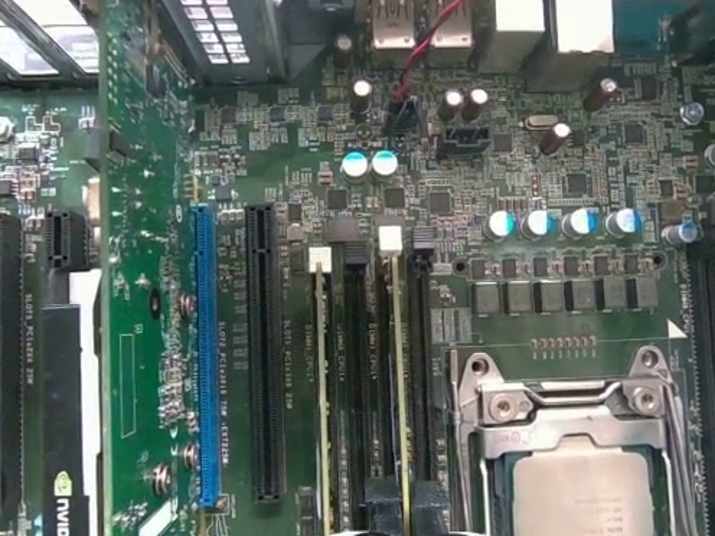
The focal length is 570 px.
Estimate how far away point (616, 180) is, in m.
0.190
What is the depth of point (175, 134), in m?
0.155
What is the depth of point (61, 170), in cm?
18.3
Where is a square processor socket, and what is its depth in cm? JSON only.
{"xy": [581, 494], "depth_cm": 17.5}
